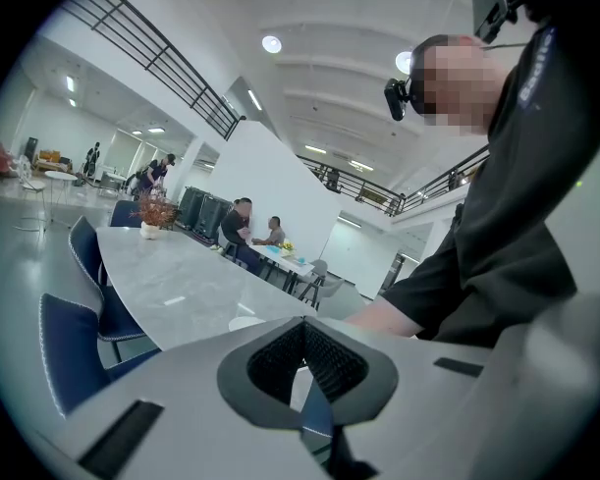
foreground pick, the spot at pixel [339, 275] vs the spot at pixel [246, 175]: the spot at pixel [246, 175]
the spot at pixel [200, 321] vs the spot at pixel [395, 155] nearer: the spot at pixel [200, 321]
dist the spot at pixel [246, 175] to the spot at pixel [251, 301]: 3.64 meters
farther object (the spot at pixel [255, 132] | the spot at pixel [251, 301]): the spot at pixel [255, 132]
